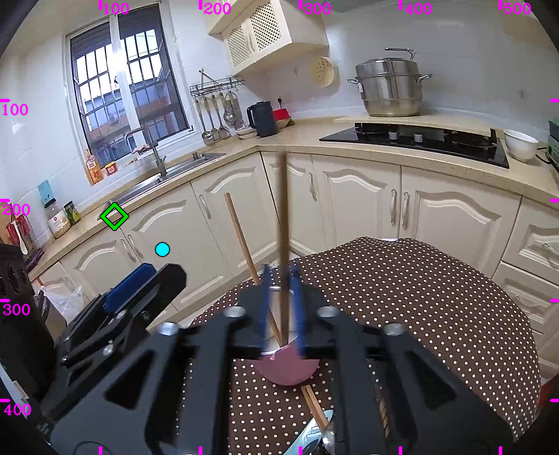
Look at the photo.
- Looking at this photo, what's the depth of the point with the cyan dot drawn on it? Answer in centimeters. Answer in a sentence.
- That's 98.2 cm.
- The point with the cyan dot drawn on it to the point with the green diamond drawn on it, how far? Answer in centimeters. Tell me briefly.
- ~30.7 cm
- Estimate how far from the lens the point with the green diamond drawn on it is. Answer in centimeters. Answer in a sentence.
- The camera is 79.5 cm from the point with the green diamond drawn on it.
